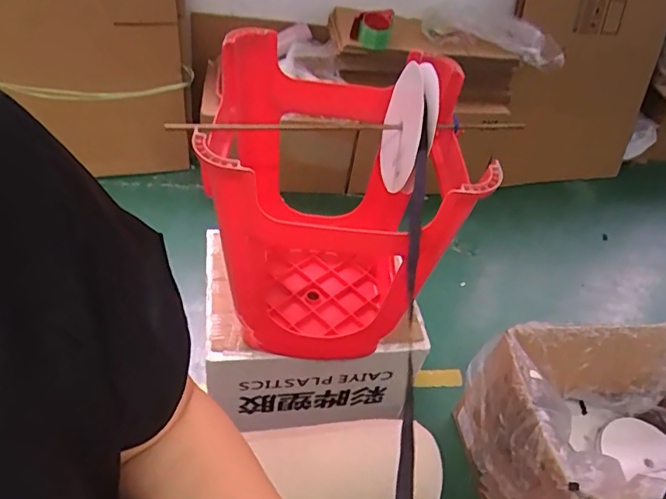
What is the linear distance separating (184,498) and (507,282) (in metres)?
1.399

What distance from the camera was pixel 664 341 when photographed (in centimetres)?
106.0

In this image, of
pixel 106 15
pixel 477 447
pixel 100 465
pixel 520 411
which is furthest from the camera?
pixel 106 15

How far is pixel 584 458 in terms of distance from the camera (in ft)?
3.144

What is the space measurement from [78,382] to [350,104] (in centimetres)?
68.2

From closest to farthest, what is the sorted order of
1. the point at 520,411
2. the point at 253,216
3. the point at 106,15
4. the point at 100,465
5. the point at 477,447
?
1. the point at 100,465
2. the point at 253,216
3. the point at 520,411
4. the point at 477,447
5. the point at 106,15

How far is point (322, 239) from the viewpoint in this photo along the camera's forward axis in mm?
1096

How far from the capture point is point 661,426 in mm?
1144

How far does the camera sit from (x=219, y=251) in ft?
3.540

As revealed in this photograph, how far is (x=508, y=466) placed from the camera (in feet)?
3.141

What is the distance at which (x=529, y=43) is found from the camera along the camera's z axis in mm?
1379

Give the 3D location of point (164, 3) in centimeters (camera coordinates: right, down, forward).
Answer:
(-46.5, -68.0, 143.8)

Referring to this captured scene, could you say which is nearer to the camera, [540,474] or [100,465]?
[100,465]

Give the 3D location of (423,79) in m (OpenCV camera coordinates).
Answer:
(0.127, -0.238, 0.728)

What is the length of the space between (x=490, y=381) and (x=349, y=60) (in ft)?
2.951

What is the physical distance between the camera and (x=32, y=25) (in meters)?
1.356

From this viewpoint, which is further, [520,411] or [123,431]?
[520,411]

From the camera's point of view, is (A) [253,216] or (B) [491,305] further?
(B) [491,305]

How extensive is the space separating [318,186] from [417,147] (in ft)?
3.194

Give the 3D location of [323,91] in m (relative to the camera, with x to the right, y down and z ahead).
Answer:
(-0.015, -0.248, 0.814)

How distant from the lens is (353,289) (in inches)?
40.87

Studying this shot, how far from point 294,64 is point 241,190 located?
3.587 feet

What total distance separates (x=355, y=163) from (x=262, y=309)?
822 millimetres
